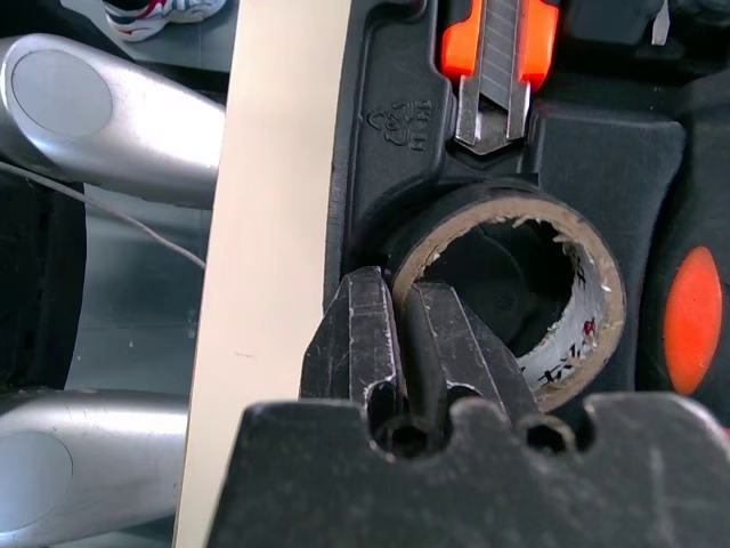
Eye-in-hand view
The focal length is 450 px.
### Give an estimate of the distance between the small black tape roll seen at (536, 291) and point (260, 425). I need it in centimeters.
8.1 cm

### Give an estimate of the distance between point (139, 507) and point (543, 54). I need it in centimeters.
32.3 cm

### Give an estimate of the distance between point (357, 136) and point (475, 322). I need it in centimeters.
5.2 cm

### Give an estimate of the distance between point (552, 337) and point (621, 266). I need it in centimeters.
2.3 cm

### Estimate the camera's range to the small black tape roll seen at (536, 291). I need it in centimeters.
10.7 cm

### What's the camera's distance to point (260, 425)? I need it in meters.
0.048 m

